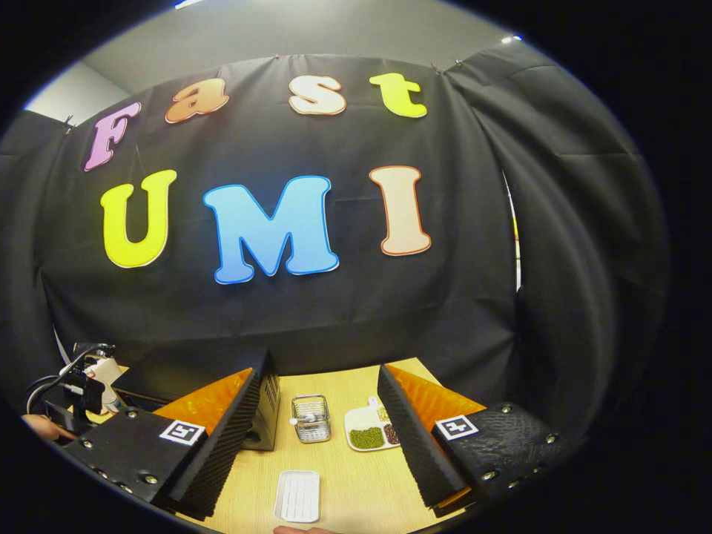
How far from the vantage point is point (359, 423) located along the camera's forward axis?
1.401ft

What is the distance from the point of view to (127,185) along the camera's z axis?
419 millimetres

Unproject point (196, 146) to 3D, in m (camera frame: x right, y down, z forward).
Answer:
(-0.442, -0.412, 0.491)

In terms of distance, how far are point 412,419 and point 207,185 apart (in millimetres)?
710

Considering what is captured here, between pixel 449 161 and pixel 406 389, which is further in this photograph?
pixel 449 161

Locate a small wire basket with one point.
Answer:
(311, 417)

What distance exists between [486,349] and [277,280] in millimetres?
759

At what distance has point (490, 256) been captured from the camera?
74.2cm

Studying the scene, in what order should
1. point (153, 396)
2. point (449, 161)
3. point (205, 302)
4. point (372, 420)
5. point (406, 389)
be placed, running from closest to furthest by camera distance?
point (406, 389), point (153, 396), point (372, 420), point (205, 302), point (449, 161)

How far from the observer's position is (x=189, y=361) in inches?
15.71

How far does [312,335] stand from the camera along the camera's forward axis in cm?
66.1

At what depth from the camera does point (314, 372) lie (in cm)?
67.0

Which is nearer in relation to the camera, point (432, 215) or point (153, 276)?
point (153, 276)

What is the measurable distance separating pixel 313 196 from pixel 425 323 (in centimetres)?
56.6

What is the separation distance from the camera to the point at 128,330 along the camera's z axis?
0.479 meters

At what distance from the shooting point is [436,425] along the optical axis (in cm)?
7.1

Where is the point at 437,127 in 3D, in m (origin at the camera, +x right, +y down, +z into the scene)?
(0.337, -0.586, 0.711)

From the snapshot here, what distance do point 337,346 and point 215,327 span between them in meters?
0.373
